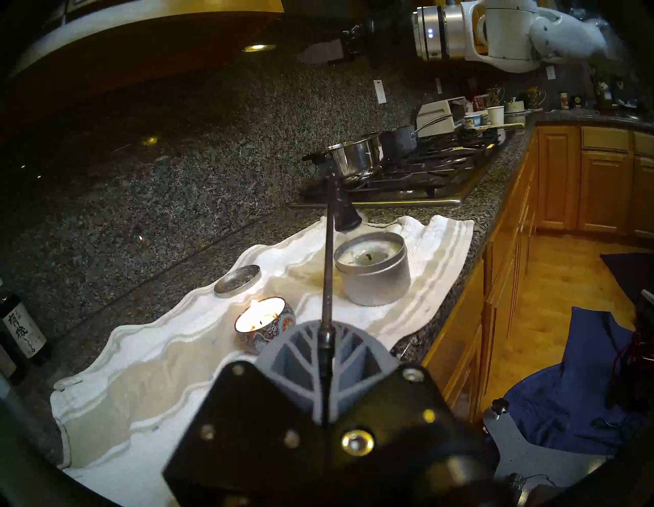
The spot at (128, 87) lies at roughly 47.6 cm from the camera.
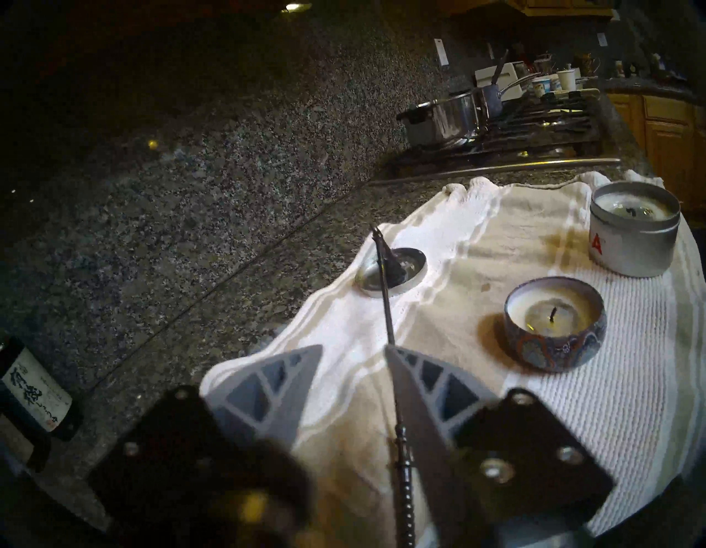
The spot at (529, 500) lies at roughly 4.1 cm from the camera.
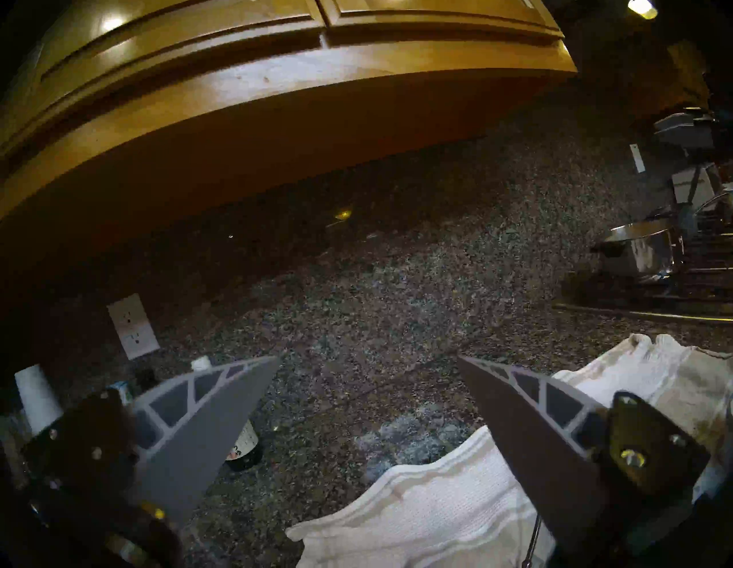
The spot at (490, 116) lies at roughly 54.7 cm from the camera.
